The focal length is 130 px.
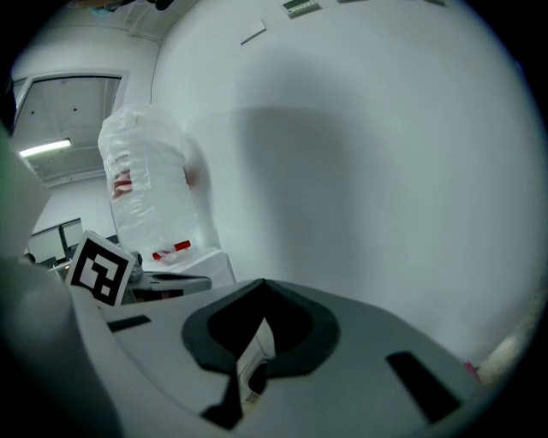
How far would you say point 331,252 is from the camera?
21.6 cm

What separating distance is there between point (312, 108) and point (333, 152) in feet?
0.28

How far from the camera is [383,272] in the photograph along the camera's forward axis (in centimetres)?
17.2

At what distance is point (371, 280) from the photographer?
185 mm

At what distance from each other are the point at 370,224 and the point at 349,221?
1.30 inches

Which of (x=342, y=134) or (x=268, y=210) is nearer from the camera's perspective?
(x=342, y=134)

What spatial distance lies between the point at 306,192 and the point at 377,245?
0.484 ft

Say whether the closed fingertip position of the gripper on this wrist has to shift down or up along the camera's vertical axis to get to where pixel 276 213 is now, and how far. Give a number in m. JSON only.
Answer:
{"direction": "up", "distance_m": 0.063}

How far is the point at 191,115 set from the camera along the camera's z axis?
333 mm

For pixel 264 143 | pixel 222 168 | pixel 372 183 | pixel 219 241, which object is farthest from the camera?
pixel 219 241

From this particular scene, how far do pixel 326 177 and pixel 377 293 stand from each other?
237mm

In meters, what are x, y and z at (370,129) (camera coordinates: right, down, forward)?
(0.146, -0.130, 0.139)

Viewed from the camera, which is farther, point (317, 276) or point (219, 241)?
point (219, 241)

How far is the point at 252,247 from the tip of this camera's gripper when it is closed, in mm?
215

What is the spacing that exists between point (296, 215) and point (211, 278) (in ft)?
0.96

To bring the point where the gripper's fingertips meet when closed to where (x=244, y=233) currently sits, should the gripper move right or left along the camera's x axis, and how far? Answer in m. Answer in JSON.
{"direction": "left", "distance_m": 0.058}

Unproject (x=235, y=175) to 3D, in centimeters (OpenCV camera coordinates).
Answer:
(-8.1, -10.0, 29.0)

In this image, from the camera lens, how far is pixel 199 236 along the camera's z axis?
1.460ft

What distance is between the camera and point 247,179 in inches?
10.80

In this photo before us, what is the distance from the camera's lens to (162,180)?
252 millimetres

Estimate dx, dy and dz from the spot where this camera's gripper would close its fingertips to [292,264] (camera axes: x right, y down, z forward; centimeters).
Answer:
(5.4, 4.8, 16.0)

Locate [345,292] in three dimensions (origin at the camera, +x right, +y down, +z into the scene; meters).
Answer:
(0.149, 0.148, 0.215)

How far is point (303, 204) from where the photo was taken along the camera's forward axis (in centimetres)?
22.4

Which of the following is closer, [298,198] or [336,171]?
[336,171]

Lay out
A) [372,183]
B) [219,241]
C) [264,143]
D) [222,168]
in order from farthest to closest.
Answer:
[219,241] > [222,168] > [264,143] > [372,183]

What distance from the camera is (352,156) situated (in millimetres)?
164

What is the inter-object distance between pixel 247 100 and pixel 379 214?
0.34 meters
